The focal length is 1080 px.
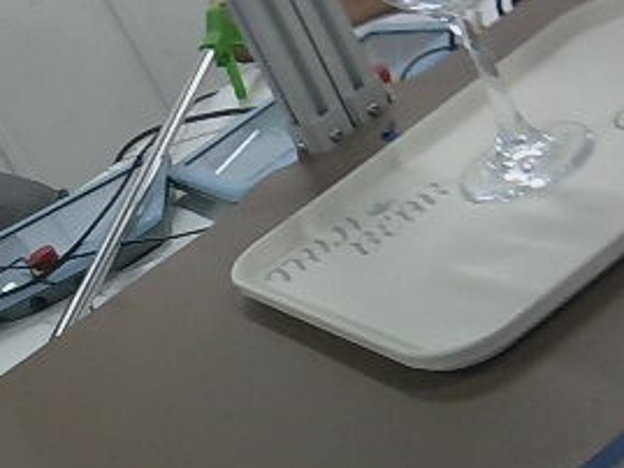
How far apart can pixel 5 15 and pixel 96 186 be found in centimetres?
143.7

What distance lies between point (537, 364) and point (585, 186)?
0.444 ft

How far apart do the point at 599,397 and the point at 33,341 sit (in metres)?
0.70

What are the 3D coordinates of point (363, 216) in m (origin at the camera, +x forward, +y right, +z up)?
(0.627, 0.028, 0.010)

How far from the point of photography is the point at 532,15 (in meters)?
0.80

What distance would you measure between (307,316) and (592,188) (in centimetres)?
14.6

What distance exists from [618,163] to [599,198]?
30 mm

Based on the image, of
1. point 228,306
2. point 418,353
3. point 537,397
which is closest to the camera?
point 537,397

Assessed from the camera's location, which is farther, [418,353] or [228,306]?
[228,306]

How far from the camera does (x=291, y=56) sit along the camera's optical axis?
0.71 metres

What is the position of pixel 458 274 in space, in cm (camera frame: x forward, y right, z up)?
(51.9, 6.7, -1.9)

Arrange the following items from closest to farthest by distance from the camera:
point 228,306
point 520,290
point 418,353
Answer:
point 418,353
point 520,290
point 228,306

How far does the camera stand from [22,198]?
4.632 feet

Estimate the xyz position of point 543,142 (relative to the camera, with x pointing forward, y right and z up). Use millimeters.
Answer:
(592, 120, 47)

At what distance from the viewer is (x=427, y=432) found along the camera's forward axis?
1.394 ft

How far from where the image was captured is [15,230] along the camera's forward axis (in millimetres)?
1219

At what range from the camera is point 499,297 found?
48.4 centimetres

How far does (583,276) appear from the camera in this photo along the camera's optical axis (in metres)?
0.46

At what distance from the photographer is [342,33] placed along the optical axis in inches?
28.76

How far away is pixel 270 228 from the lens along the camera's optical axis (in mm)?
679

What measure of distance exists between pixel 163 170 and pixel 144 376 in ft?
1.96
